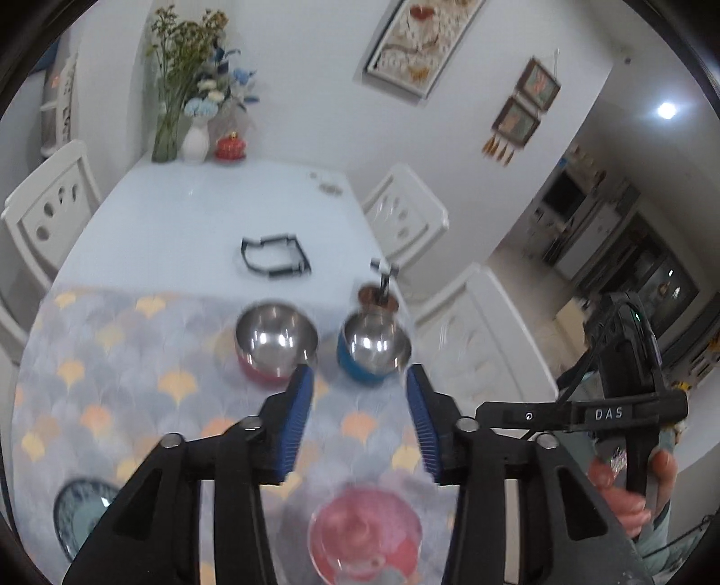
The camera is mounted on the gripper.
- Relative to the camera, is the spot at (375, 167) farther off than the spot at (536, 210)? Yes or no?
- no
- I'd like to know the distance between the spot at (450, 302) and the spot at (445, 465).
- 57.0 cm
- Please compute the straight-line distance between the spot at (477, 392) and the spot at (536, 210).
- 395.2 cm
